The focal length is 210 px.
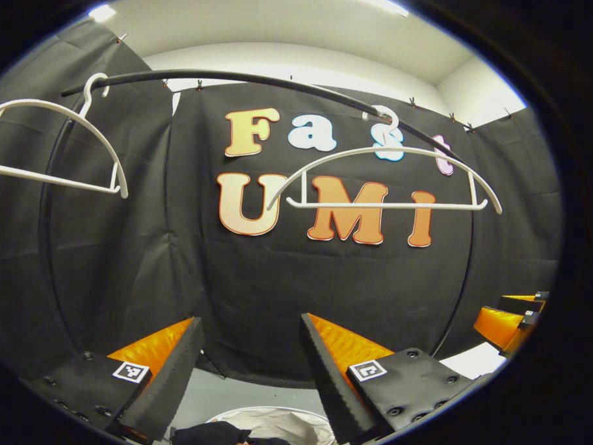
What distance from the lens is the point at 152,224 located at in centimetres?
76.9

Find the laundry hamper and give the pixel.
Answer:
[303, 425]

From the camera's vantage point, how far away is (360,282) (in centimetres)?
86.1

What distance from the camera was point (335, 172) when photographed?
869 mm

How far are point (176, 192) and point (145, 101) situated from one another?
0.57 meters

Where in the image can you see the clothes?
(218,438)

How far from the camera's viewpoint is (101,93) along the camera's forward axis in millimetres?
327

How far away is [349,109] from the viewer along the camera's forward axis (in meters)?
0.91

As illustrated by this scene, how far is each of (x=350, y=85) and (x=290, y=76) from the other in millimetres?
385

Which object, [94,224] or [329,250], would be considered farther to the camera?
[329,250]

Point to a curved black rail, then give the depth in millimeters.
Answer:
(238, 76), 213 millimeters

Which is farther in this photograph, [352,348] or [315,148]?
[315,148]

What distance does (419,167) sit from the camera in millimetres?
879

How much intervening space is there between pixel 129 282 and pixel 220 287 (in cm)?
42.7

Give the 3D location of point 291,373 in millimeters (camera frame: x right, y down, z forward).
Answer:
(41, 974, 893)

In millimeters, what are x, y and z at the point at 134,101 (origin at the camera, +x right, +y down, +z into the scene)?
(-668, -630, 552)

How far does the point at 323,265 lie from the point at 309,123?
74.4cm

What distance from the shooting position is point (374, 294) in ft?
2.80

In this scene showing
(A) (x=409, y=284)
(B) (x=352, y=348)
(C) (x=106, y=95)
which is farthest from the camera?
(A) (x=409, y=284)

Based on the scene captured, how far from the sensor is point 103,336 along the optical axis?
1.225 ft
